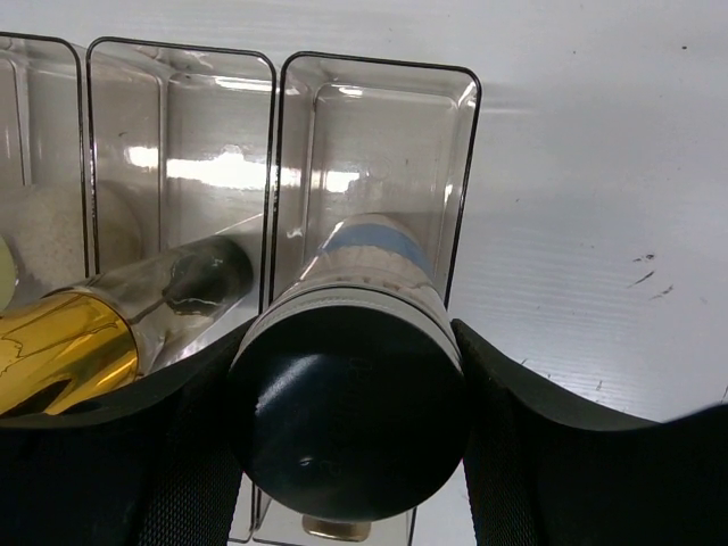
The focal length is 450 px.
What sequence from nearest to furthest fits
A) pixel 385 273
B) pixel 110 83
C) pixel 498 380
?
pixel 498 380 → pixel 385 273 → pixel 110 83

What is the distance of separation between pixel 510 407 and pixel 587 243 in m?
0.187

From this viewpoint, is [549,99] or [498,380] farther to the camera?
[549,99]

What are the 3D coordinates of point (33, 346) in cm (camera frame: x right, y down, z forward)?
(-8.6, 1.9, 11.2)

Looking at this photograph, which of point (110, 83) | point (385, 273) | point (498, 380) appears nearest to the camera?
point (498, 380)

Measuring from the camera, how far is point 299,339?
96mm

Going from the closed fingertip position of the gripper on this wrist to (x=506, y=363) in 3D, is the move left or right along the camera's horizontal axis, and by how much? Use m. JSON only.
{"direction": "right", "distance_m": 0.037}

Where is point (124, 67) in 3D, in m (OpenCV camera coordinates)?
(-0.132, -0.107, 0.234)

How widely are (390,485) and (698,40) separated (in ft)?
0.814

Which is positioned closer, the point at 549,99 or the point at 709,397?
the point at 549,99

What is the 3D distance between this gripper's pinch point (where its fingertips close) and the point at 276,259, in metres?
0.118

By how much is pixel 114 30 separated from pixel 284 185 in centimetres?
11.9

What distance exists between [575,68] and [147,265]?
0.219 m

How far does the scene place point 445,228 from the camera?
0.243m

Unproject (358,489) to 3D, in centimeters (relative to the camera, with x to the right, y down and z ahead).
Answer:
(-0.4, 5.1, 10.3)

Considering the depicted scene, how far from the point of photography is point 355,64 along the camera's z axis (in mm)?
216

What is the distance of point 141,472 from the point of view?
0.070 metres

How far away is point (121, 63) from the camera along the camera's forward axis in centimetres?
23.4

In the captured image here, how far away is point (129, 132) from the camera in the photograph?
0.242 meters

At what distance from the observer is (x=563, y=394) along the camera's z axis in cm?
8.4

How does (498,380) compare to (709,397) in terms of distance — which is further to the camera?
(709,397)

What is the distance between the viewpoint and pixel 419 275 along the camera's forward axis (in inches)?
5.78

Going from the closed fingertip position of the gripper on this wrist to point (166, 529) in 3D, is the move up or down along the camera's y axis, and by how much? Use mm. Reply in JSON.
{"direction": "down", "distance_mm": 28}

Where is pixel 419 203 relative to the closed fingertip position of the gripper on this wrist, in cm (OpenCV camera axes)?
(3.0, -5.5, 9.2)

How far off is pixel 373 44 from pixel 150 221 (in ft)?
0.512

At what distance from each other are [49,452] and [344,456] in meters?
0.063

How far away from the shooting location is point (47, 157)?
249mm
